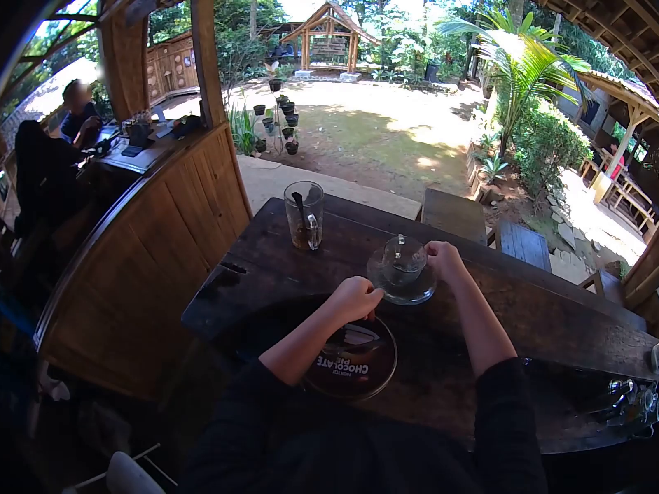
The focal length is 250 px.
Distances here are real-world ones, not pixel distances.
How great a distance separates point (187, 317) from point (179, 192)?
2.643 ft

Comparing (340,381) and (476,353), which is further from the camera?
(340,381)

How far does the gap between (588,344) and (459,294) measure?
0.448 m

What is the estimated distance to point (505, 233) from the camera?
0.953 meters

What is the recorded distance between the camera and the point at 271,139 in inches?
132.33

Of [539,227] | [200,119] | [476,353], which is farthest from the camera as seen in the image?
[539,227]

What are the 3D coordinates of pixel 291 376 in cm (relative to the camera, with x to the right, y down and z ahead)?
(-6.2, 19.7, 35.0)

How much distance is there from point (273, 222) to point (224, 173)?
0.856m

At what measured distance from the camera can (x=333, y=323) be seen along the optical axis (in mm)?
370

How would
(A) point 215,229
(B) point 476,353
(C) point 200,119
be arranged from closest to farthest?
1. (B) point 476,353
2. (C) point 200,119
3. (A) point 215,229

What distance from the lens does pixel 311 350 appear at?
36.1 centimetres

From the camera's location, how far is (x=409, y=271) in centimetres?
46.1

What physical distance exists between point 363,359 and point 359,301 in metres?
0.141

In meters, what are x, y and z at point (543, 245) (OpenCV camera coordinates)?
(1.036, -0.017, 0.908)

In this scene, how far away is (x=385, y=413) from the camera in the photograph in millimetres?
427

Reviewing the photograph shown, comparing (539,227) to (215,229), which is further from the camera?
(539,227)

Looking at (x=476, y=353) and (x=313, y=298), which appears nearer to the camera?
(x=476, y=353)

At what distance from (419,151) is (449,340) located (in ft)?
12.006

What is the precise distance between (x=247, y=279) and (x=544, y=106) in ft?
12.032

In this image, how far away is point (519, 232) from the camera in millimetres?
969

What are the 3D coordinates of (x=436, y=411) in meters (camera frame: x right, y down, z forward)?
(0.223, 0.361, 0.431)

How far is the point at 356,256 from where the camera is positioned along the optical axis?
0.527m

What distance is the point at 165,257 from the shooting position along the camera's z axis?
1.043m
